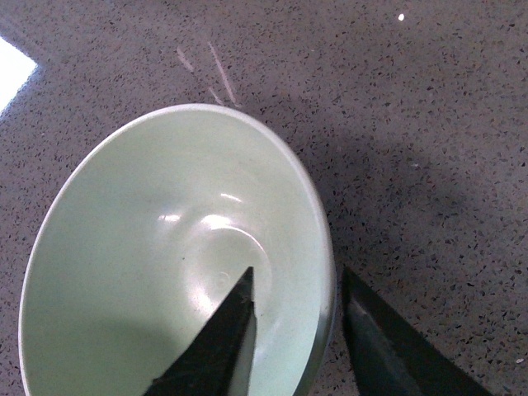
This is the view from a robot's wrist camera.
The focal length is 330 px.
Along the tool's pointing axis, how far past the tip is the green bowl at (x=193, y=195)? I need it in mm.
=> 78
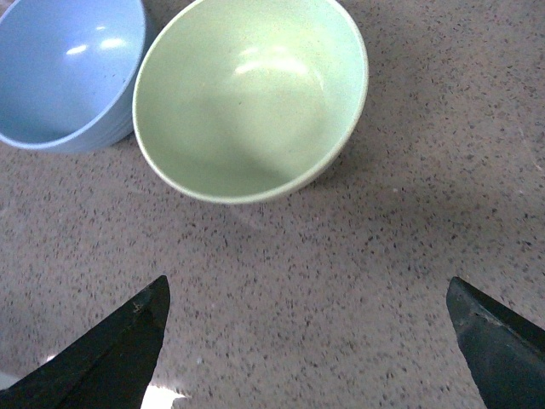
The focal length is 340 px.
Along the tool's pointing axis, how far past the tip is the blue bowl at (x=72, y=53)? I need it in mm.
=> 231
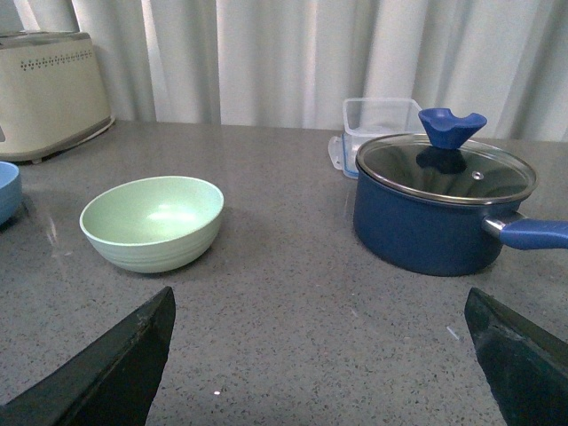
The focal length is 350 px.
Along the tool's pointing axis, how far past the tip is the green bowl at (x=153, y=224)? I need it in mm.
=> 270
